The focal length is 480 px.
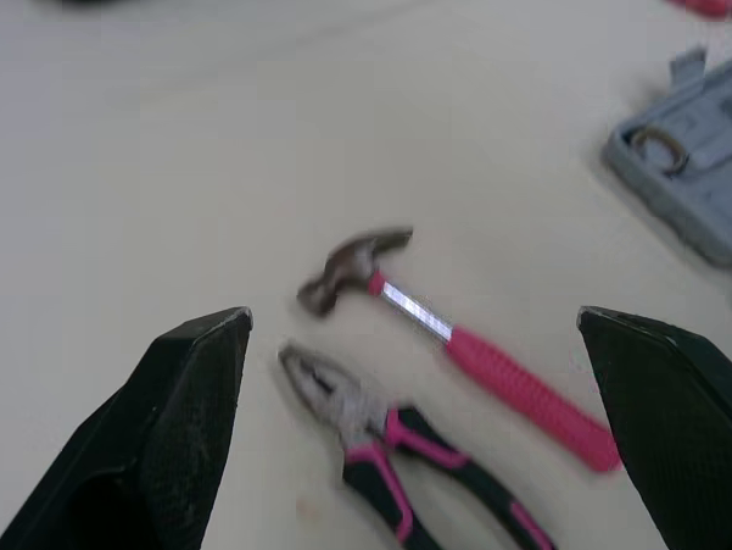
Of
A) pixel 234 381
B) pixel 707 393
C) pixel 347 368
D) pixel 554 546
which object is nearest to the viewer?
pixel 707 393

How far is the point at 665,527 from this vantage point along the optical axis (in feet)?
0.24

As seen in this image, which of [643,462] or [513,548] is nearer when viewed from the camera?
[643,462]

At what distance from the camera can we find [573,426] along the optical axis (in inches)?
9.18

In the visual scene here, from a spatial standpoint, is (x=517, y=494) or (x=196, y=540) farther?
(x=517, y=494)

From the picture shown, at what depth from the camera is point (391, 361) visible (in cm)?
25.4

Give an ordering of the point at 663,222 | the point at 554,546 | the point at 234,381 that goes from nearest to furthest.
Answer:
1. the point at 234,381
2. the point at 554,546
3. the point at 663,222

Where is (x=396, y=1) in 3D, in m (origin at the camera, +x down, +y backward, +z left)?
(-0.220, -0.384, -0.025)

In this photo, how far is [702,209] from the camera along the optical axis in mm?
298

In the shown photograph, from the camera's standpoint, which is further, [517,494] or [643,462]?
[517,494]

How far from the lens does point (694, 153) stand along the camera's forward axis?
0.32 m

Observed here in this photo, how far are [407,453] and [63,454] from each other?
184 millimetres

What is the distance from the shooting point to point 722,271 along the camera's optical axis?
29.3cm

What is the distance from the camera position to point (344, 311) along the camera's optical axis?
0.857 feet

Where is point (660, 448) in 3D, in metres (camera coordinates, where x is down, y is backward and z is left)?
(0.028, -0.075, -0.047)

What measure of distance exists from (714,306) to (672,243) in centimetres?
4.5

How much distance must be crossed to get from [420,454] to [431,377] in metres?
0.04

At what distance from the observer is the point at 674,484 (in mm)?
72

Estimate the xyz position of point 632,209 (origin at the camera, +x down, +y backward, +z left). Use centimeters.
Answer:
(-4.3, -30.8, -17.5)

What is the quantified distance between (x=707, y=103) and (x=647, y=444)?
37.1cm

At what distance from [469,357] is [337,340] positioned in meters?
0.07

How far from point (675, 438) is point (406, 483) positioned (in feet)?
0.58

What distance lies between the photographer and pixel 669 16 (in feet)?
1.33
